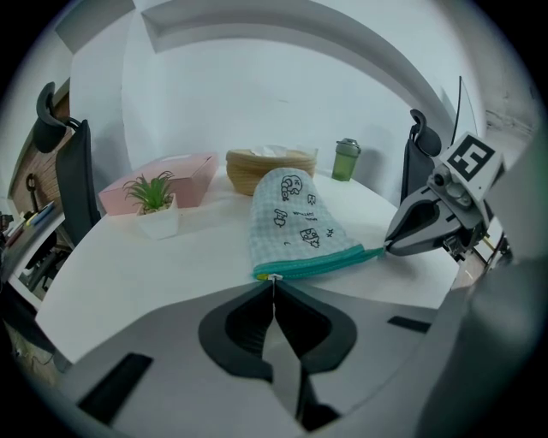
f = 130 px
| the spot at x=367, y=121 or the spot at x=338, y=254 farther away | The spot at x=367, y=121. |
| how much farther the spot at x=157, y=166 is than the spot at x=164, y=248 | 12.1 cm. |
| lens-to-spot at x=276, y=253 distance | 13.7 cm. |
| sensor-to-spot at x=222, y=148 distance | 51.2 cm. |
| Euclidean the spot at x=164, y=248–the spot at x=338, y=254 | 21.9 cm. |
